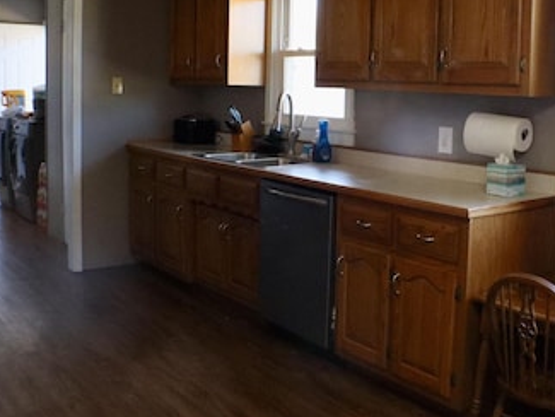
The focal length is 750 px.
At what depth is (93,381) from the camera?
11.1 ft

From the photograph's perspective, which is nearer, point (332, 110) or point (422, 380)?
point (422, 380)

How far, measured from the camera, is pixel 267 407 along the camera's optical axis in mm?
3118

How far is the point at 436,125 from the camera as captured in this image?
11.8 feet

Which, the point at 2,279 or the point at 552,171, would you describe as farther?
the point at 2,279

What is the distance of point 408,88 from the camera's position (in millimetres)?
3292

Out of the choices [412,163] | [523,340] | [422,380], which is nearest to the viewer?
[523,340]

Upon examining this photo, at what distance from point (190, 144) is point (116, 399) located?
2.32 m

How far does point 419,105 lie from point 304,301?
112cm

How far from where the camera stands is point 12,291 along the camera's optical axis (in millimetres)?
4762

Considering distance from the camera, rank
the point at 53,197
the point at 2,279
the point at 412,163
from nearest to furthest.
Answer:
the point at 412,163 → the point at 2,279 → the point at 53,197

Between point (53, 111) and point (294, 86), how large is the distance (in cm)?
233

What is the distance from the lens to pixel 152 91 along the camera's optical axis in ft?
17.6

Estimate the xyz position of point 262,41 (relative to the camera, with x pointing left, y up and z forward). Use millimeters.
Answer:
(97, 1063, 4754)

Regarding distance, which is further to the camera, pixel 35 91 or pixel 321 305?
pixel 35 91

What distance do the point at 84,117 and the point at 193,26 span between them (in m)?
0.96

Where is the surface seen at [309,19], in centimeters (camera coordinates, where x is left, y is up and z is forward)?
(-20, 113, 446)

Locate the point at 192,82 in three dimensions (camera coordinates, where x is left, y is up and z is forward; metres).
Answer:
(0.58, 0.85, 5.09)

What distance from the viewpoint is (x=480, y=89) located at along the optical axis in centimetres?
299

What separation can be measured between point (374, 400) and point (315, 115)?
1874 millimetres

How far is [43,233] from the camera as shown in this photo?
652cm

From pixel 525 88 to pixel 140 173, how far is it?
2.96 metres

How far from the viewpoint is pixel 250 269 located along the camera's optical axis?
404 centimetres
